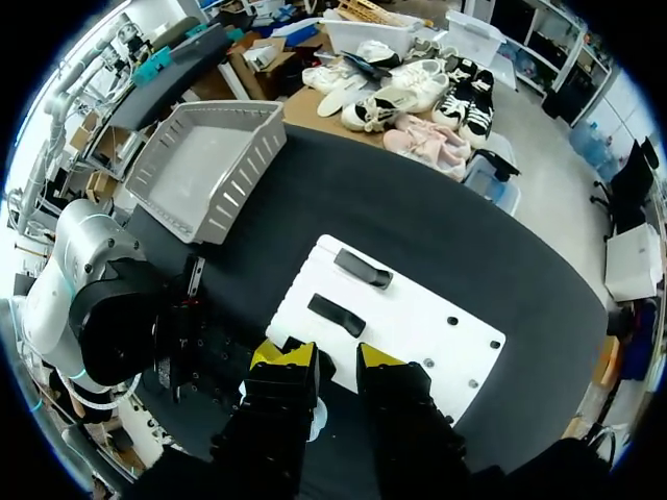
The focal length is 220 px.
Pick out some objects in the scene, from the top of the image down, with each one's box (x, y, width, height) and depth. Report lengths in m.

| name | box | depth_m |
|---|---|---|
| white sneaker | [302, 66, 51, 29] | 0.613 |
| black sneaker | [431, 80, 43, 50] | 0.523 |
| white sneaker | [341, 86, 76, 46] | 0.537 |
| black sneaker | [459, 93, 35, 56] | 0.502 |
| gray plastic basket | [126, 100, 161, 144] | 0.354 |
| pink sneaker | [395, 114, 76, 46] | 0.483 |
| pink sneaker | [382, 128, 84, 54] | 0.474 |
| white plastic board | [266, 235, 239, 188] | 0.252 |
| black handle | [335, 249, 58, 41] | 0.250 |
| black handle | [307, 294, 59, 45] | 0.244 |

